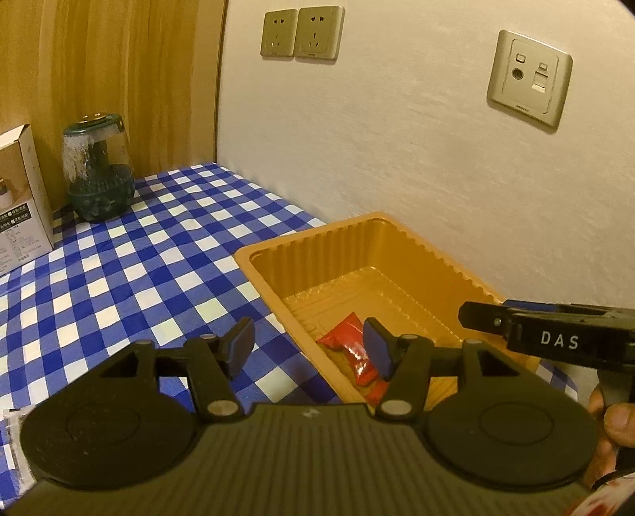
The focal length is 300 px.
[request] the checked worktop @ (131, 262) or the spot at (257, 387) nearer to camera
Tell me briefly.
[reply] The spot at (257, 387) sits closer.
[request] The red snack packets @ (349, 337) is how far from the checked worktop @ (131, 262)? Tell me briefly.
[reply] 0.289 m
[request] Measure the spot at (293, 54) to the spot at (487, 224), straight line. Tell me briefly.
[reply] Close to 0.375 m.
